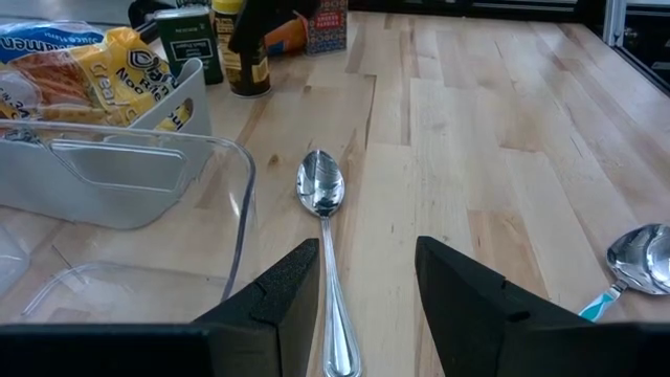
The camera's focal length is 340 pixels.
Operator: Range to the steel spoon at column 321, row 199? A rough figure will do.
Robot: ~26 cm.
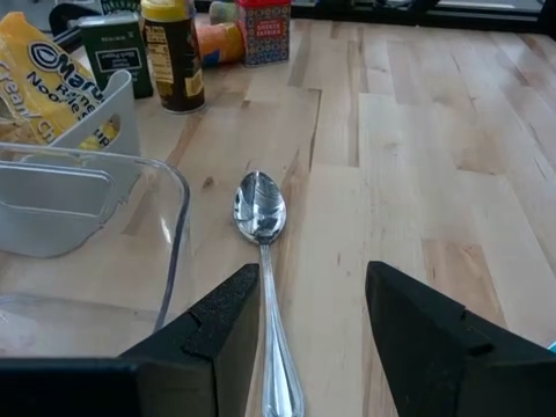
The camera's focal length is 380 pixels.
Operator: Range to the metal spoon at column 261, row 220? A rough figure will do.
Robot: ~27 cm.
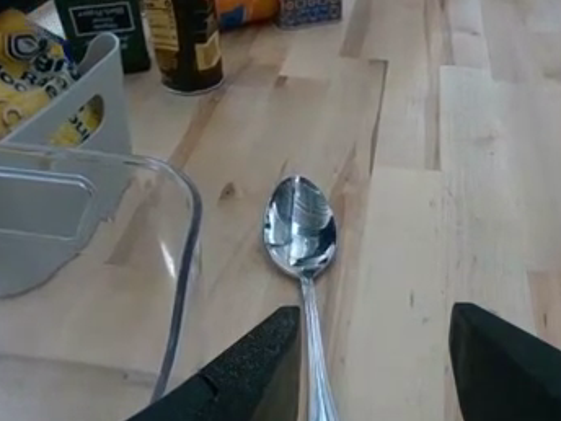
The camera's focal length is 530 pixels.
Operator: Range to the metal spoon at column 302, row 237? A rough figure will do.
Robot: ~27 cm.
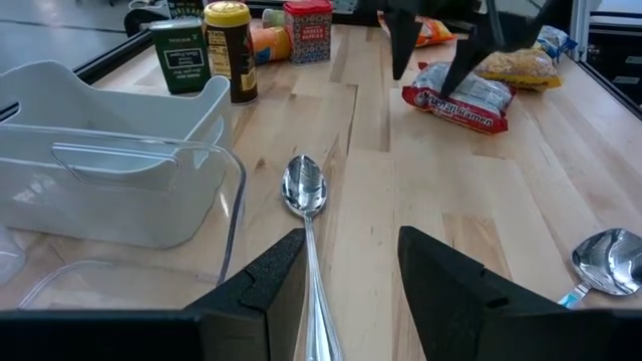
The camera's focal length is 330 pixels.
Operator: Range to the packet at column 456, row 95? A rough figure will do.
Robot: ~37 cm.
